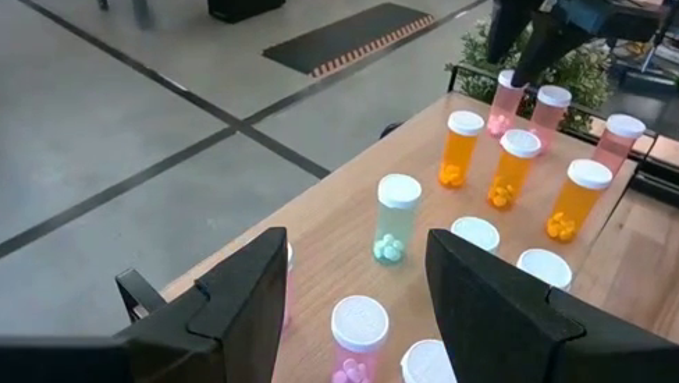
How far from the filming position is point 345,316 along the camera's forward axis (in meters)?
0.211

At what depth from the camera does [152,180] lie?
6.075ft

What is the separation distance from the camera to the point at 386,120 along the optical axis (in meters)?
2.309

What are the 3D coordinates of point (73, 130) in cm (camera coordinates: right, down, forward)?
(-127.6, -29.3, 209.1)

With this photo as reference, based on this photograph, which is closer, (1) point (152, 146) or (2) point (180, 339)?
(2) point (180, 339)

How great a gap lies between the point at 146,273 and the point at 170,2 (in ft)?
8.660

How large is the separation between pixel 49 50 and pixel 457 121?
122.09 inches

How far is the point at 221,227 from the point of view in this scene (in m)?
1.681

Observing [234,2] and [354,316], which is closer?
[354,316]

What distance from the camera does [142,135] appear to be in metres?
2.090

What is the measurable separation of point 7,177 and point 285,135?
119.4cm

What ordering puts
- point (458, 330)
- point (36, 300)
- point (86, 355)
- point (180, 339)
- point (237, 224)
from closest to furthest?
1. point (86, 355)
2. point (180, 339)
3. point (458, 330)
4. point (36, 300)
5. point (237, 224)

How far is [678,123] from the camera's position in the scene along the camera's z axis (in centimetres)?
201.2

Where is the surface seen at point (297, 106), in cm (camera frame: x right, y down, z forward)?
(-22.7, -45.1, 236.8)

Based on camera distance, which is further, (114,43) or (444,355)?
(114,43)

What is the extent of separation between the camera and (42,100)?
7.408ft

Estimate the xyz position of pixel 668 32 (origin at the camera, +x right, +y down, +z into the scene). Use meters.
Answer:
(0.981, -0.474, 1.345)

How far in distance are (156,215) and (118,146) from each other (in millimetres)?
523

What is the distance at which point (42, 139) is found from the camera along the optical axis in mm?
2019

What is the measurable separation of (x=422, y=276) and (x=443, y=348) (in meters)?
0.108

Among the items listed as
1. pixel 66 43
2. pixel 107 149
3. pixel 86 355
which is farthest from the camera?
pixel 66 43

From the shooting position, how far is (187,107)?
7.520 feet

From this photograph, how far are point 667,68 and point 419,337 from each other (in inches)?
101.59
